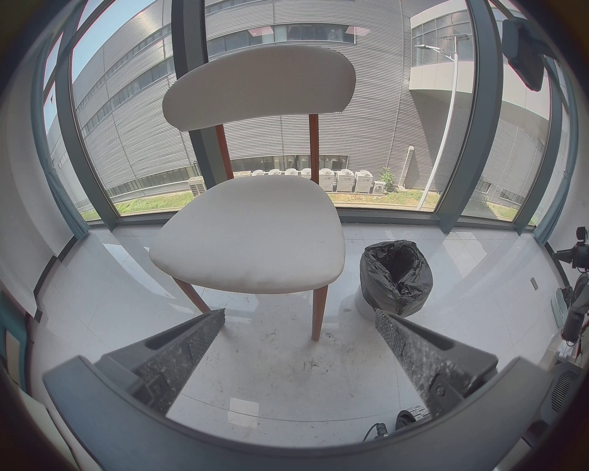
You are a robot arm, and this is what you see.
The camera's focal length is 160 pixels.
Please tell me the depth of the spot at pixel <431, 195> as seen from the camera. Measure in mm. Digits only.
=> 867
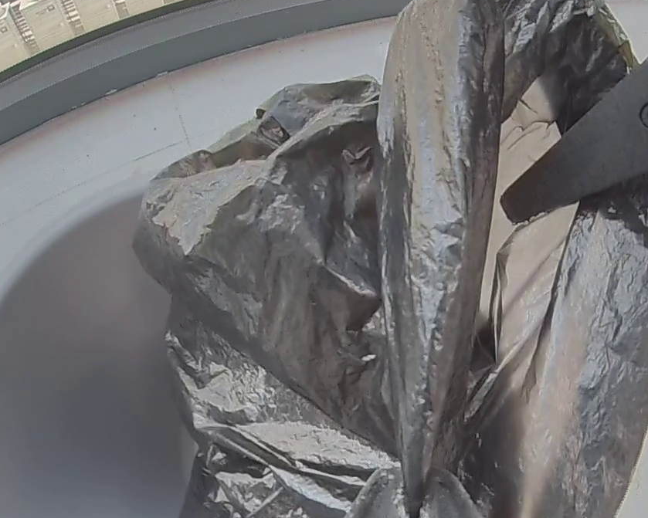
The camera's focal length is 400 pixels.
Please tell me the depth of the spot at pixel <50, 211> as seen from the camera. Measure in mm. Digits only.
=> 450
